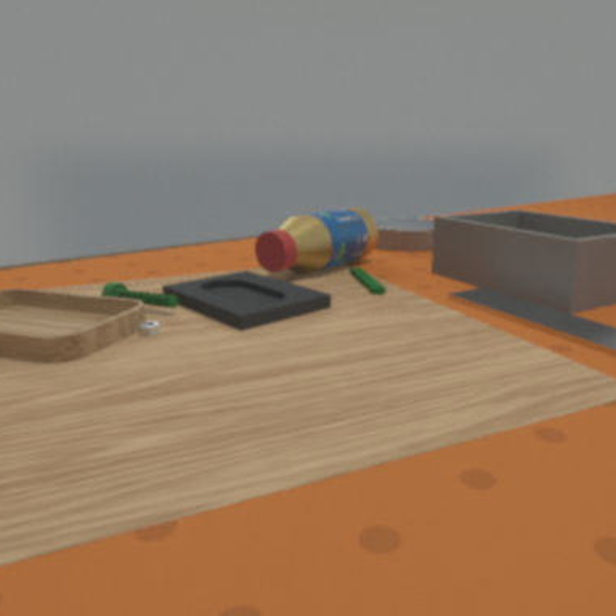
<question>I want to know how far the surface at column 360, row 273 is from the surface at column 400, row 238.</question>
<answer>12.0 centimetres</answer>
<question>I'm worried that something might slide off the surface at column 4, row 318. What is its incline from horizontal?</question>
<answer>0°</answer>
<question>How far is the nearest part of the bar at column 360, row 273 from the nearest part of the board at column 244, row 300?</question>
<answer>4.1 centimetres</answer>
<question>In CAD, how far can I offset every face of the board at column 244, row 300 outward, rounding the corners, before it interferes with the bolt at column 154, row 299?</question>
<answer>0.8 centimetres</answer>
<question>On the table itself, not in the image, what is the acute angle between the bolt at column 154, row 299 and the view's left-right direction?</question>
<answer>26°</answer>
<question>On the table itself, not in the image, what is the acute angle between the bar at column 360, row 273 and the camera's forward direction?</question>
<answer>10°</answer>
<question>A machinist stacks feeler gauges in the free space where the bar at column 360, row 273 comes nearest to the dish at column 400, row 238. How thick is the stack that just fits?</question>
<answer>9.8 centimetres</answer>
